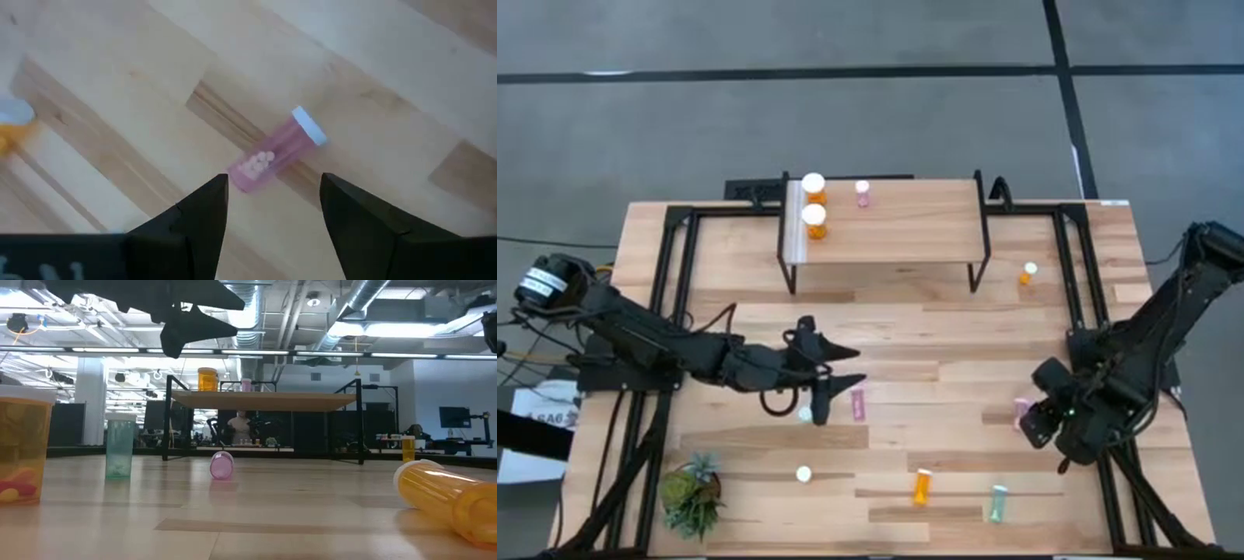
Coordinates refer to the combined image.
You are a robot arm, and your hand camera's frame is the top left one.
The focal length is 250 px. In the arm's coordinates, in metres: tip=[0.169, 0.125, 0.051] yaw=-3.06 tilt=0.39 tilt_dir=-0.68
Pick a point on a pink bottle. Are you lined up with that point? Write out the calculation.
Pink bottle: pixel (276, 158)
Where the gripper would land: (294, 160)
Gap right in the image ≈ -0.012 m
Gap up in the image ≈ 0.000 m
Image right, in the arm's axes = (cos(yaw), sin(yaw)) = (cos(-3.06), sin(-3.06)) = (-0.997, -0.082)
Image up, in the arm's axes = (-sin(yaw), cos(yaw)) = (0.082, -0.997)
Move = gap right · image right + gap up · image up = -0.012 · (-0.997, -0.082) + 0.000 · (0.082, -0.997) = (0.012, 0.001) m
Goal = tip + move = (0.169, 0.125) + (0.012, 0.001) = (0.181, 0.126) m
Length of the move = √(0.012² + 0.001²) = 0.012 m
Lined up (within 0.02 m)? 0.012 < 0.02, so yes
